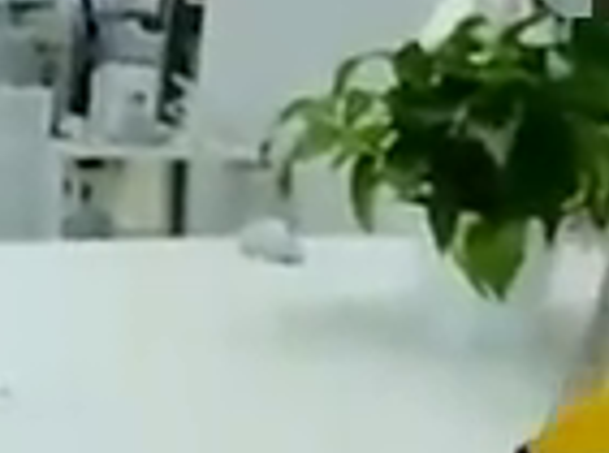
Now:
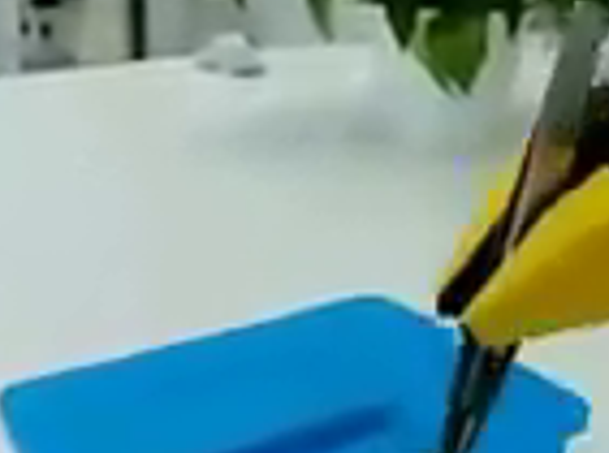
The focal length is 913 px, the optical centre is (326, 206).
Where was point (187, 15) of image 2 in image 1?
[229, 193]
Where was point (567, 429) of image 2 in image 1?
out of view
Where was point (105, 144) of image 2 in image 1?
[143, 321]
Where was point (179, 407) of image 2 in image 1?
out of view
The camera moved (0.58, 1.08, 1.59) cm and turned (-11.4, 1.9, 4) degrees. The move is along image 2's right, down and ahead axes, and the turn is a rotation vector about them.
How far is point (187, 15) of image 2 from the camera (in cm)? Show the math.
In image 1: (229, 193)
Lens distortion: small
Corrected for the turn = (229, 193) rotated by (11.4, -1.9, -4) degrees = (189, 16)
Shift in x = 189 - 187 = 2 px, too small to triangulate
Depth ≈ 309.9 cm
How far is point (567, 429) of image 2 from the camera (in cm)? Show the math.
In image 1: out of view, so can't triangulate
Depth ≈ 28.7 cm
